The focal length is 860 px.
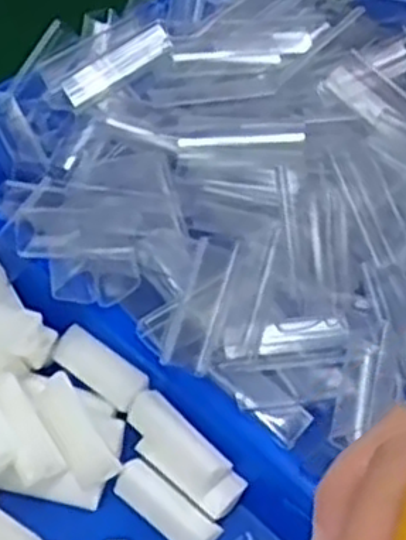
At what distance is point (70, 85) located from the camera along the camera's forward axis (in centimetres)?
43.1

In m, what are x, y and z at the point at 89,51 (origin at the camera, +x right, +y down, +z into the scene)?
(-0.056, -0.109, 0.436)

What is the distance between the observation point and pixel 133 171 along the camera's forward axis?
42.3 centimetres

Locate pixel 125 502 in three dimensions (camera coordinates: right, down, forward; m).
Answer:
(-0.032, 0.095, 0.354)

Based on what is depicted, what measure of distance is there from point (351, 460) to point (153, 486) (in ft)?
0.490

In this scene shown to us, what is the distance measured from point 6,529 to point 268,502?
0.103m

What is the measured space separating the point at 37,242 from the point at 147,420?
0.097 m

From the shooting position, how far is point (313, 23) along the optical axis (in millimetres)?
449

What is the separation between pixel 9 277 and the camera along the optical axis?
1.341 feet

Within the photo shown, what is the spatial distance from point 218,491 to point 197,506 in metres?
0.010

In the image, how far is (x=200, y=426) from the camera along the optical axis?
356 millimetres

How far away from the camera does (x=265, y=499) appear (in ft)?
1.142

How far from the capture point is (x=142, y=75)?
1.372 ft

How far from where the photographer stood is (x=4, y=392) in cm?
35.4

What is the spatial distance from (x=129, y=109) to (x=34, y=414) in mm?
157

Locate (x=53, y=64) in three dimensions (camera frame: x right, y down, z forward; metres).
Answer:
(-0.075, -0.103, 0.440)

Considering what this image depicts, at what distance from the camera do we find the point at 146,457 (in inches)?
14.00
